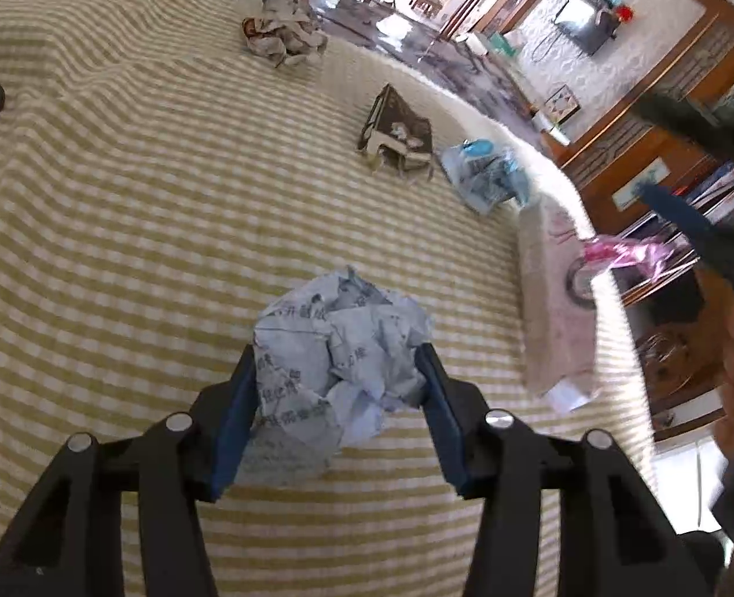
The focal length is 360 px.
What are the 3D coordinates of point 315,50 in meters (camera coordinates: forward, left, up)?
(0.238, 0.039, 0.201)

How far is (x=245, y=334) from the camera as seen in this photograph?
145 mm

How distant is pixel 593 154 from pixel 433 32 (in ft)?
7.52

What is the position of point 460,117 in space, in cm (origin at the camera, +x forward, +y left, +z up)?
(36.4, -11.2, 20.6)

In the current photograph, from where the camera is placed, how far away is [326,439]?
0.304 feet

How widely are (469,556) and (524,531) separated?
0.14 metres

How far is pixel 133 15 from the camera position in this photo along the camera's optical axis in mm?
165

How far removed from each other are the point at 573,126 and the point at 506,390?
3.01 meters

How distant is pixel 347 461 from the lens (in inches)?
5.66

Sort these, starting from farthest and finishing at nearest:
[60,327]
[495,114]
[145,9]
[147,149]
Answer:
[495,114]
[145,9]
[147,149]
[60,327]

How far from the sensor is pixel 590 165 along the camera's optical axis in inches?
84.69

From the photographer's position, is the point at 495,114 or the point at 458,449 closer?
the point at 458,449

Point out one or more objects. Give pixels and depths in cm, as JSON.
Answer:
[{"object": "blue-white packet", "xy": [483, 174], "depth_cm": 27.6}, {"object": "yellow checked bedspread", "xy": [112, 246], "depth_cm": 12.6}, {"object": "squashed brown carton", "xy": [396, 136], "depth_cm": 23.0}, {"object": "pale pink cloth", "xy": [558, 316], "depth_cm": 22.3}, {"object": "pink wrapper", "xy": [621, 252], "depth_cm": 27.7}, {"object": "crumpled brownish paper", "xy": [280, 29], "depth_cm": 20.9}]

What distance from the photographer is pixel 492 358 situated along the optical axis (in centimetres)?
21.6

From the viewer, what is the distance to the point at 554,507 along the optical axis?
7.48 inches

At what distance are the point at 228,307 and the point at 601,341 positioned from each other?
354 millimetres

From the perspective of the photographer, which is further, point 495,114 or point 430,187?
point 495,114

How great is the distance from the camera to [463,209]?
27.2 cm
